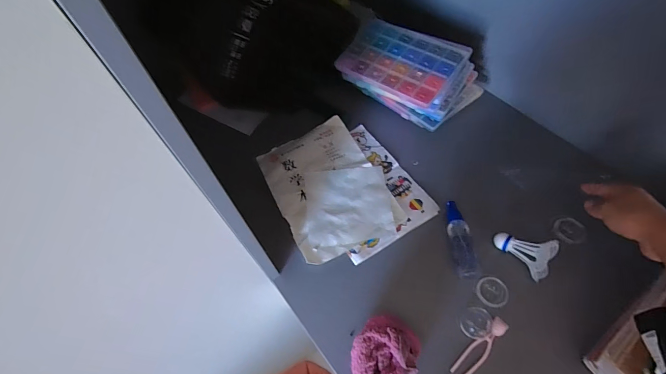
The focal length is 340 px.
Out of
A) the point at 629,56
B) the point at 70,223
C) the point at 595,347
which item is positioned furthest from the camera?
the point at 629,56

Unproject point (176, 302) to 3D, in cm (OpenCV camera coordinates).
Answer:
(-28.2, 20.8, 61.0)

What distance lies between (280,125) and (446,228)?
0.393 meters

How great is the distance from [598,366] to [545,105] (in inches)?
17.91

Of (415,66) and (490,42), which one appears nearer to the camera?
(415,66)

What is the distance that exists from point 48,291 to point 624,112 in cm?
86.1

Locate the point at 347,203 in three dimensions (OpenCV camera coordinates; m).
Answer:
(0.026, 0.028, 0.581)

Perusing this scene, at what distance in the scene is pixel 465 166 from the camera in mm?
632

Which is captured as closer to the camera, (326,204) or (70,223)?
(70,223)

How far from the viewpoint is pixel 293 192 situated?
594 millimetres

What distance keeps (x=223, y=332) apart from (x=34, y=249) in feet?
1.705

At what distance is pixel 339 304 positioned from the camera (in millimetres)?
500

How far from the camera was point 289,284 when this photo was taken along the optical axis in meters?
0.511

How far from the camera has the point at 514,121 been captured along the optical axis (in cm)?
68.0

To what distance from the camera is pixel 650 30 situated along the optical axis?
0.523m

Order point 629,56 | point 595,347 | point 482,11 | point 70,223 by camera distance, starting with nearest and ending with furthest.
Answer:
point 70,223 < point 595,347 < point 629,56 < point 482,11

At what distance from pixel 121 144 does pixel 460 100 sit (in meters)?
0.550

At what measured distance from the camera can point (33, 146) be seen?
0.269m

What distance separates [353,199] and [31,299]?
42.7cm

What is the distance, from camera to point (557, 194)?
56.2 centimetres

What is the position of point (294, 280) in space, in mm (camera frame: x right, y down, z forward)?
(-58, 142, 513)

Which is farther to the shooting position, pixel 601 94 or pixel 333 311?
pixel 601 94

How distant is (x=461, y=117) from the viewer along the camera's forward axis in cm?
68.5
